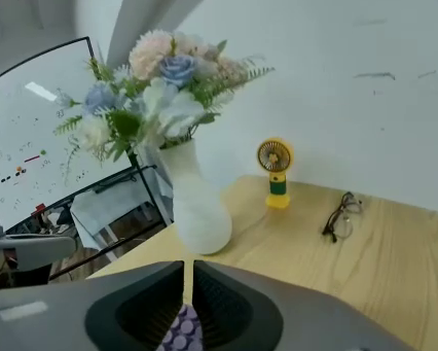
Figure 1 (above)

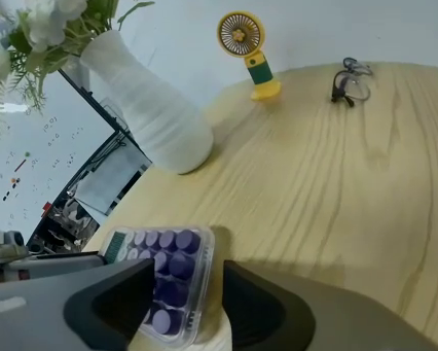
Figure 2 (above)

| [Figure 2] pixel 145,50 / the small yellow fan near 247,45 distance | 45.1 cm |
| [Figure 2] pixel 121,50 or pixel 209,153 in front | pixel 121,50 |
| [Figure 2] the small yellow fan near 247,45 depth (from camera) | 21.2 cm |
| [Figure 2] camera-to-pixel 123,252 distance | 10.8 cm |
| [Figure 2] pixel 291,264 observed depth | 8.9 cm |
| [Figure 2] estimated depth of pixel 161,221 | 17.7 cm |
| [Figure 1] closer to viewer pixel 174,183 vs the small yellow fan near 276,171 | pixel 174,183 |
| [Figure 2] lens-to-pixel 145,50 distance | 43.5 cm |
